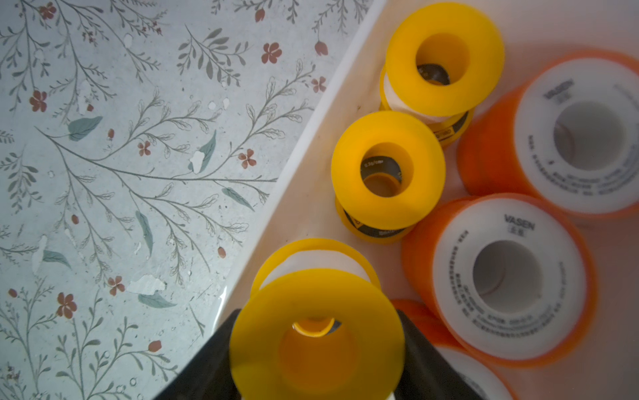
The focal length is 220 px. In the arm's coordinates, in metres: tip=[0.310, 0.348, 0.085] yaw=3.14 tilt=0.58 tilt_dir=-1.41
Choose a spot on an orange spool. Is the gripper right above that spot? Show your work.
Orange spool: at (498, 264)
Where the gripper would land: (327, 281)
Gap right in the picture: about 0.094 m
Gap up in the picture: about 0.019 m
Picture right, in the arm's axes = (cos(yaw), sin(yaw)) = (cos(3.14), sin(3.14)) = (-1.000, 0.002)
Picture up, in the arm's axes = (-sin(yaw), cos(yaw)) = (-0.002, -1.000)
Move = gap right * picture right + gap up * picture up = 0.094 * (-1.000, 0.002) + 0.019 * (-0.002, -1.000) = (-0.094, -0.019) m
New position = tip + move = (0.310, 0.348) + (-0.094, -0.019) = (0.216, 0.329) m
Length of the move = sqrt((-0.094)^2 + (-0.019)^2) = 0.096 m
Lined up (within 0.02 m)? 0.096 >= 0.02, so no
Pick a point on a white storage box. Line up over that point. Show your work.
White storage box: at (546, 28)
Where the gripper would land: (327, 281)
Gap right in the picture: about 0.153 m
Gap up in the picture: about 0.164 m
Picture right, in the arm's axes = (cos(yaw), sin(yaw)) = (cos(3.14), sin(3.14)) = (-1.000, 0.002)
Picture up, in the arm's axes = (-sin(yaw), cos(yaw)) = (-0.002, -1.000)
Move = gap right * picture right + gap up * picture up = 0.153 * (-1.000, 0.002) + 0.164 * (-0.002, -1.000) = (-0.153, -0.164) m
New position = tip + move = (0.310, 0.348) + (-0.153, -0.164) = (0.157, 0.184) m
Length of the move = sqrt((-0.153)^2 + (-0.164)^2) = 0.224 m
Lined up before the move (within 0.02 m)? 0.224 >= 0.02, so no
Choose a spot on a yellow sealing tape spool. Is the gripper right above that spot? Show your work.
Yellow sealing tape spool: at (389, 147)
Where the gripper would land: (327, 281)
Gap right in the picture: about 0.037 m
Gap up in the picture: about 0.078 m
Picture right, in the arm's axes = (cos(yaw), sin(yaw)) = (cos(3.14), sin(3.14)) = (-1.000, 0.002)
Picture up, in the arm's axes = (-sin(yaw), cos(yaw)) = (-0.002, -1.000)
Move = gap right * picture right + gap up * picture up = 0.037 * (-1.000, 0.002) + 0.078 * (-0.002, -1.000) = (-0.037, -0.078) m
New position = tip + move = (0.310, 0.348) + (-0.037, -0.078) = (0.273, 0.270) m
Length of the move = sqrt((-0.037)^2 + (-0.078)^2) = 0.086 m
Lined up (within 0.02 m)? 0.086 >= 0.02, so no
